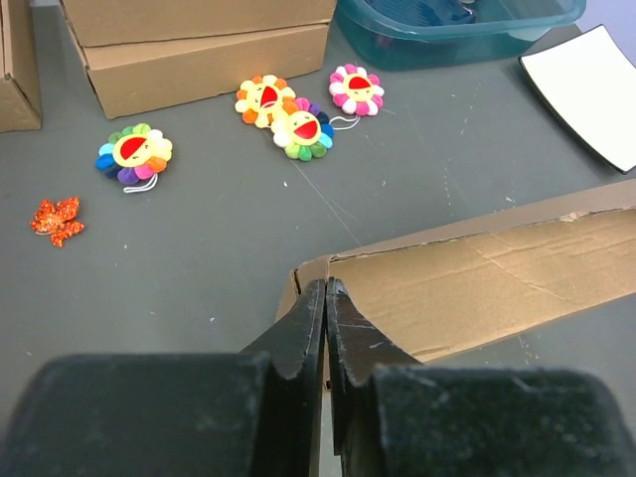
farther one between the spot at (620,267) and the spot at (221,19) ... The spot at (221,19)
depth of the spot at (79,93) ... 41.3 cm
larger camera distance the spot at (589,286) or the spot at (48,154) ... The spot at (48,154)
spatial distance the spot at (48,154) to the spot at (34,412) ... 43.8 cm
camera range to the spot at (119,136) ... 38.9 cm
